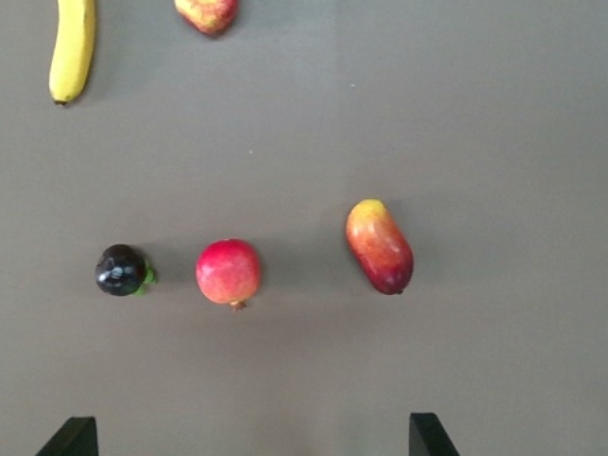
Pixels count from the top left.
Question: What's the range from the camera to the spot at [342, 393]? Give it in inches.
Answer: 28.6 inches

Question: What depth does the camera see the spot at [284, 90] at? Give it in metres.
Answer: 0.633 metres

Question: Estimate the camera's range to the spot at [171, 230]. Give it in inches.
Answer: 26.2 inches

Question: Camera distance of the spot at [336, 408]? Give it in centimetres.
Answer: 73.0 centimetres

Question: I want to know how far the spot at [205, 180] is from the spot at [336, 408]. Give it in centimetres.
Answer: 35.8 centimetres

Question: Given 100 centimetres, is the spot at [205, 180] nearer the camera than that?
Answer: yes

